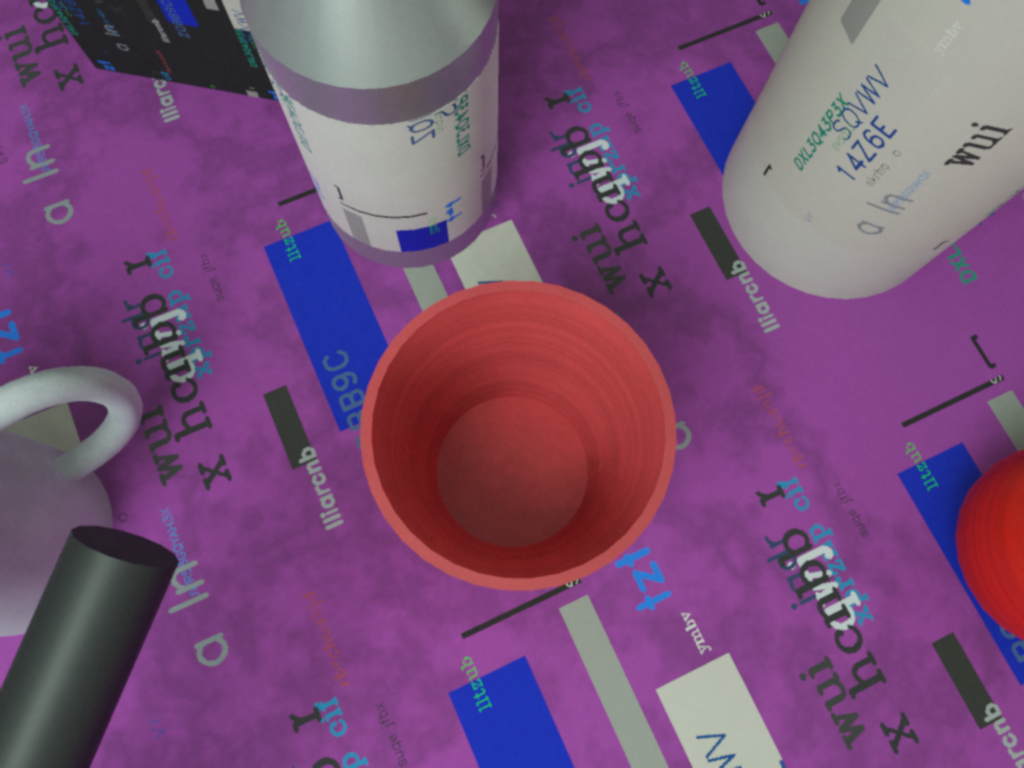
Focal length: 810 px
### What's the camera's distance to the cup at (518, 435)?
289 mm

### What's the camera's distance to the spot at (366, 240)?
292 mm

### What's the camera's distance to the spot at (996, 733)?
271 mm

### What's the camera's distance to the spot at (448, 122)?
227 mm

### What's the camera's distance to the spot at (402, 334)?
223 mm

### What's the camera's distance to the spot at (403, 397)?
239 mm

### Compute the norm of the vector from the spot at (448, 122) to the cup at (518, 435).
113 mm

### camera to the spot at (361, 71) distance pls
199 mm

